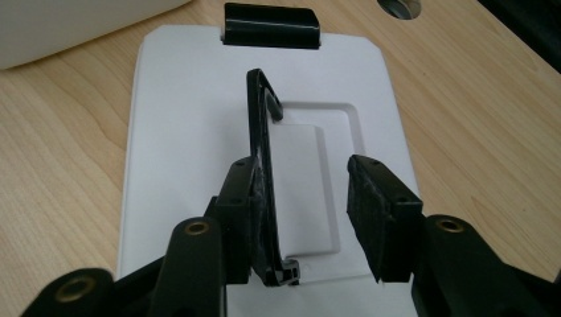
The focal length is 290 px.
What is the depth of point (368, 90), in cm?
20.4
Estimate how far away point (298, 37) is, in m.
0.203
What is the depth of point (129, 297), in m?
0.062
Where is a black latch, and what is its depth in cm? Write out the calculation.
Pixel: (262, 25)
Edge pixels: (225, 23), (319, 30)
Size in the image = √((319 − 225)² + (30 − 23)²) = 94 px
Actual size ≈ 6.6 cm
Depth = focal length × actual size ÷ size in the image = 290 × 6.6 ÷ 94 = 20.4 cm
